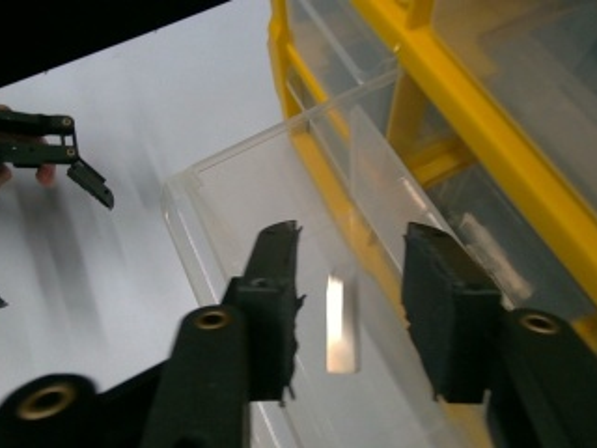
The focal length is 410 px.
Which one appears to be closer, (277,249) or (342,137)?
(277,249)

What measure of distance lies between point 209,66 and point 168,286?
0.242m

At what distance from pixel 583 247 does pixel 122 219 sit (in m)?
0.352

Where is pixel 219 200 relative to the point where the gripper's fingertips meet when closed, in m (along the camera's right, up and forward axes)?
(-0.041, 0.015, 0.037)

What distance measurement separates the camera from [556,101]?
97 mm

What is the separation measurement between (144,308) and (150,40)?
0.309 m

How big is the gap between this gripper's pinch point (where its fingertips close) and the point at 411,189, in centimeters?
3.6

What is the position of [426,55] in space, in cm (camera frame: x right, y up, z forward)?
(4.1, 5.4, 12.9)

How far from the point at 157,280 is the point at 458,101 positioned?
0.935ft

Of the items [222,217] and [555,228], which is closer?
[555,228]

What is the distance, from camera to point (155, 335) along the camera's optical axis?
319 millimetres

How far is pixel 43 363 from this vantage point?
31.7 cm

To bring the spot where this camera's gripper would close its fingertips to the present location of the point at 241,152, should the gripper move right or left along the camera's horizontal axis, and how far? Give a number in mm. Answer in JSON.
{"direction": "left", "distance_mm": 32}

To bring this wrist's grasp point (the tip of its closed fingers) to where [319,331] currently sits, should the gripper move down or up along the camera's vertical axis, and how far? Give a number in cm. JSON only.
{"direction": "down", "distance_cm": 7.5}

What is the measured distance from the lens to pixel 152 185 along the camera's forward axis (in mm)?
378

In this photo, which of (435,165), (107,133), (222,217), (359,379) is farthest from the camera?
(107,133)

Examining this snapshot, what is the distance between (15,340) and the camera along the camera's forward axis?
1.071ft

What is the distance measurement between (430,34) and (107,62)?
426 millimetres

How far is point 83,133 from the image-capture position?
1.348 ft

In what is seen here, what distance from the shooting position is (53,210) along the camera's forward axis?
14.78 inches

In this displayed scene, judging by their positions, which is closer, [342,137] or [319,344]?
[342,137]

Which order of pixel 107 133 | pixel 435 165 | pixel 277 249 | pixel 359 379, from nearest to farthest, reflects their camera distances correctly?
pixel 277 249 → pixel 435 165 → pixel 359 379 → pixel 107 133

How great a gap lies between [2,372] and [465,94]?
37.3 cm

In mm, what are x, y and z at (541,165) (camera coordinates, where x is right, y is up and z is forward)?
(65, 16, 107)

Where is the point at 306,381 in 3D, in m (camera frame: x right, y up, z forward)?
(0.006, -0.114, 0.293)

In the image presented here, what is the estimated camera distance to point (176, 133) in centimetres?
40.1

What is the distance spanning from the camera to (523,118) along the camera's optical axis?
0.354 ft
